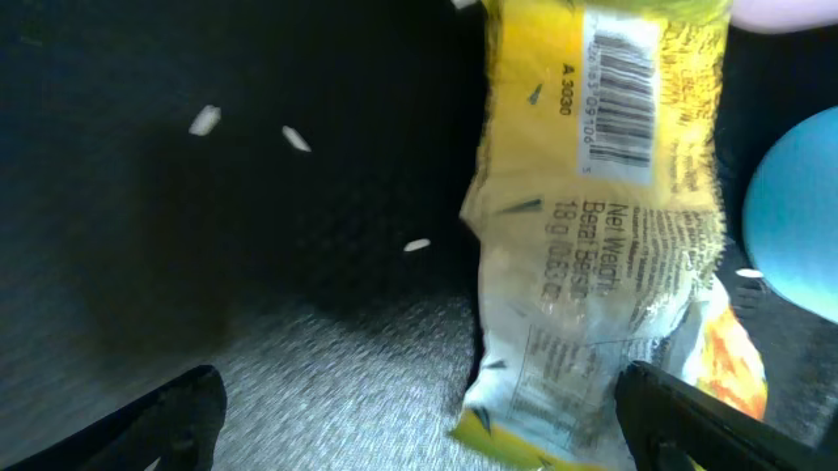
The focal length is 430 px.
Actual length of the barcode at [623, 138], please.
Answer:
2.7 centimetres.
